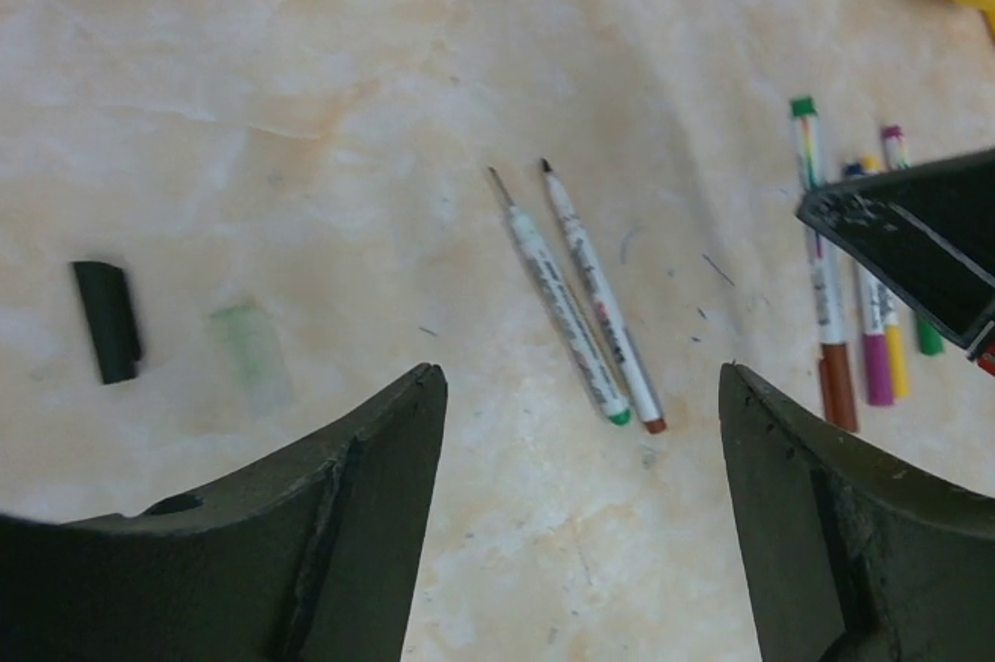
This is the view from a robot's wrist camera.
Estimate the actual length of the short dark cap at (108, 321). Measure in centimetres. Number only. 4.0
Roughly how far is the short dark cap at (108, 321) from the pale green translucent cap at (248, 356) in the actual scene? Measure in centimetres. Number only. 4.5
